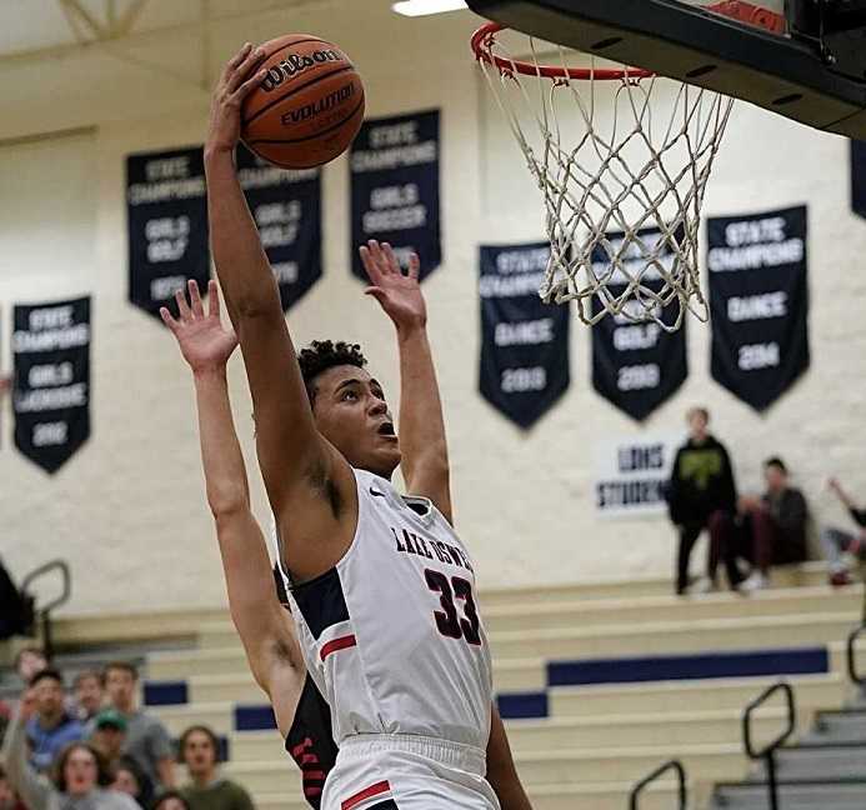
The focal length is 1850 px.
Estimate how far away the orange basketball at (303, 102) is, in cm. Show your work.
Opposite edges: (302, 34), (302, 170)
True size ≈ 27.1 cm
Size in pixels = 170 - 34 = 136 px
Distance from the camera = focal length · true size / size in pixels = 1850 · 27.1 / 136 = 368.6 cm
